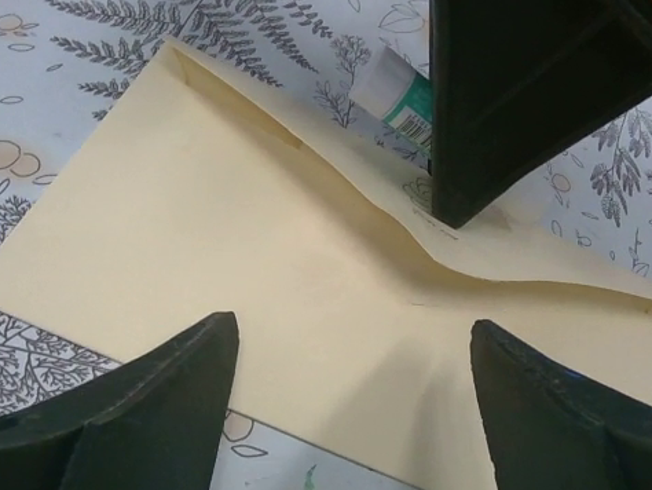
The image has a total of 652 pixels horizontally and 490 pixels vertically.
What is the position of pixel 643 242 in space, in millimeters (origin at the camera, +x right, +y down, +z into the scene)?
(138, -1, 226)

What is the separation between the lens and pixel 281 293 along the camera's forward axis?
166 millimetres

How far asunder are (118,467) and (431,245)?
11.6cm

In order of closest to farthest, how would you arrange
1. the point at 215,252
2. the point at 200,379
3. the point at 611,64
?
1. the point at 200,379
2. the point at 611,64
3. the point at 215,252

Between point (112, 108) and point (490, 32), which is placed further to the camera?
point (112, 108)

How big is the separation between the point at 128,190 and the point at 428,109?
0.313 ft

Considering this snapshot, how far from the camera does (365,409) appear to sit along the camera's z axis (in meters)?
0.157

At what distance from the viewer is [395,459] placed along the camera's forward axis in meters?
0.152

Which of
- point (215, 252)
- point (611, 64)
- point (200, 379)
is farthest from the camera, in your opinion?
point (215, 252)

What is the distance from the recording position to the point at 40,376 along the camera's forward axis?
138mm

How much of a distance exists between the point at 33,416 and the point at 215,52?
15.6 cm

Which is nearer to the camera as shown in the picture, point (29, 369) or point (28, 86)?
point (29, 369)

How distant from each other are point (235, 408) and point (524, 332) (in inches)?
4.02

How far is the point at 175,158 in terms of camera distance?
0.176 metres

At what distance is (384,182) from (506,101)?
5.0cm

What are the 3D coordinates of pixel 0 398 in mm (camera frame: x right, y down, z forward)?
(-79, 37, 133)

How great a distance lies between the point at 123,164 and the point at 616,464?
6.11 inches

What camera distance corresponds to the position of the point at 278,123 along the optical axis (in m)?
0.181

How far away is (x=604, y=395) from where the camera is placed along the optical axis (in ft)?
0.285

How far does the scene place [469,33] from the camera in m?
0.142

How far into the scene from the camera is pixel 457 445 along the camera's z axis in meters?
0.159

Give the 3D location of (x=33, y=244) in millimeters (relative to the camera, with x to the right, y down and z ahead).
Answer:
(-80, 0, 153)
